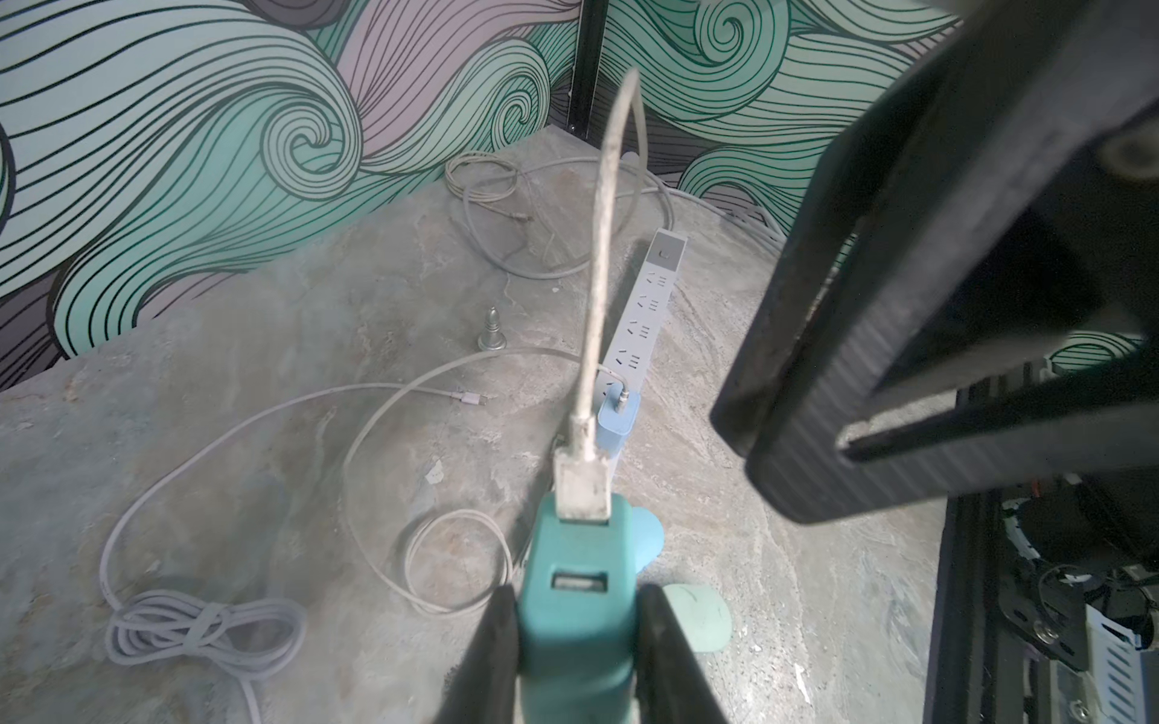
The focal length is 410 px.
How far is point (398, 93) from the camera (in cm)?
49.3
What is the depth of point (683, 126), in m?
0.67
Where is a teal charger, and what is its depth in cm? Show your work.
Pixel: (577, 599)
Opposite edges: (517, 608), (635, 608)
Size in the image = 635 - 517 = 118 px
Physical size ~ 2.3 cm
Depth = focal length * physical size / size in the image = 410 * 2.3 / 118 = 8.0 cm
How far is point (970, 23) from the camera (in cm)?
6.4
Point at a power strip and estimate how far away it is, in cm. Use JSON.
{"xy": [646, 312], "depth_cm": 44.5}
